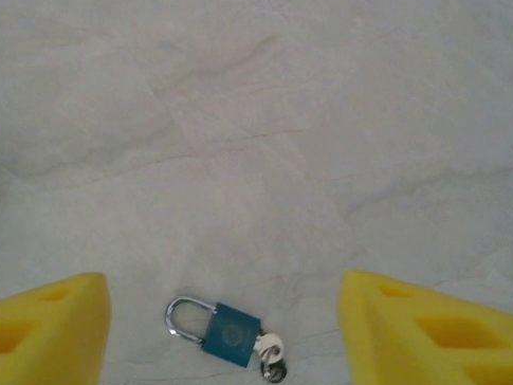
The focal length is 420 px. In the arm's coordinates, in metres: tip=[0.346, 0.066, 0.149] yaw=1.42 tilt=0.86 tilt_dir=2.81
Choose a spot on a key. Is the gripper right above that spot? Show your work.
Key: pixel (266, 345)
Spot straight below the gripper: (168, 300)
Gap right in the image ≈ 0.052 m
Gap up in the image ≈ -0.022 m
Image right, in the arm's axes = (cos(yaw), sin(yaw)) = (cos(1.42), sin(1.42)) = (0.150, 0.989)
Image up, in the arm's axes = (-sin(yaw), cos(yaw)) = (-0.989, 0.150)
Move = gap right · image right + gap up · image up = 0.052 · (0.150, 0.989) + (-0.022) · (-0.989, 0.150) = (0.030, 0.048) m
New position = tip + move = (0.346, 0.066) + (0.030, 0.048) = (0.376, 0.114) m
Length of the move = √(0.030² + 0.048²) = 0.057 m
Lined up (within 0.02 m)? 0.057 ≥ 0.02, so no
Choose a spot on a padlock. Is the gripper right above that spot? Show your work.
Padlock: pixel (214, 327)
Spot straight below the gripper: (168, 300)
Gap right in the image ≈ 0.023 m
Gap up in the image ≈ -0.014 m
Image right, in the arm's axes = (cos(yaw), sin(yaw)) = (cos(1.42), sin(1.42)) = (0.150, 0.989)
Image up, in the arm's axes = (-sin(yaw), cos(yaw)) = (-0.989, 0.150)
Move = gap right · image right + gap up · image up = 0.023 · (0.150, 0.989) + (-0.014) · (-0.989, 0.150) = (0.017, 0.021) m
New position = tip + move = (0.346, 0.066) + (0.017, 0.021) = (0.363, 0.087) m
Length of the move = √(0.017² + 0.021²) = 0.027 m
Lined up (within 0.02 m)? 0.027 ≥ 0.02, so no
